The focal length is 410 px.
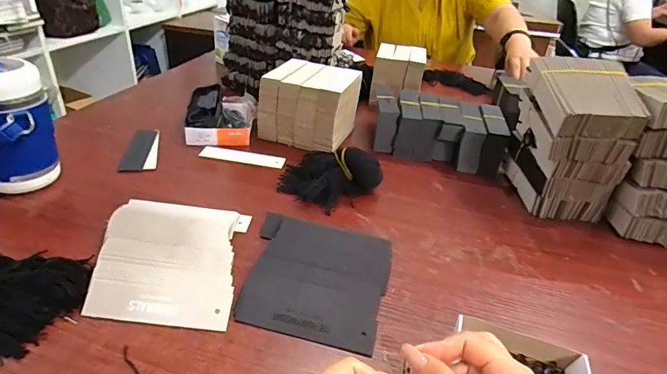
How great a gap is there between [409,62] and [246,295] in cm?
62.2

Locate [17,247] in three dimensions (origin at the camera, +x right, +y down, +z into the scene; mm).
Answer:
(-325, 62, 422)

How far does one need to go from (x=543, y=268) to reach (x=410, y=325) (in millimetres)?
190

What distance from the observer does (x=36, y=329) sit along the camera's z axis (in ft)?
1.110

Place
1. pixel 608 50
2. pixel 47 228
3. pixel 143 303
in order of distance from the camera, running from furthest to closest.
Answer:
pixel 608 50, pixel 47 228, pixel 143 303

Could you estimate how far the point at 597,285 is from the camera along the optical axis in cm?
44.9

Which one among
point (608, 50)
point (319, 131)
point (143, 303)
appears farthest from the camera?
point (608, 50)

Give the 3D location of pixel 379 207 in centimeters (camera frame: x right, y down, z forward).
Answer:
(6.1, 2.8, 54.1)

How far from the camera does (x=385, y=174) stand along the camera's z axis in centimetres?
60.5

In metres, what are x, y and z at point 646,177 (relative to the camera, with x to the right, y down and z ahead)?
(0.381, -0.011, 0.499)

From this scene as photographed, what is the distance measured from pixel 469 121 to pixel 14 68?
59.3 centimetres

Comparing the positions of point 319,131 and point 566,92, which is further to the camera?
point 319,131

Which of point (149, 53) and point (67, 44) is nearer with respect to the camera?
point (67, 44)

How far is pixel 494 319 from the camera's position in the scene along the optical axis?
0.400 m

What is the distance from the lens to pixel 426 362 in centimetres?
25.8

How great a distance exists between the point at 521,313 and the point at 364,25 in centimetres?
127.7

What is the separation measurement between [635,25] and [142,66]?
2.609 m

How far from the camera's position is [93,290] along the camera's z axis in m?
0.368

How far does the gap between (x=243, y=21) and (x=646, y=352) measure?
0.799 meters

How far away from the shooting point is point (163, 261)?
0.395 meters

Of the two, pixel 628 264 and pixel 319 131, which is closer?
pixel 628 264

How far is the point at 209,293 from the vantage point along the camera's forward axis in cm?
37.0

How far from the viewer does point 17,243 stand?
42.9 centimetres
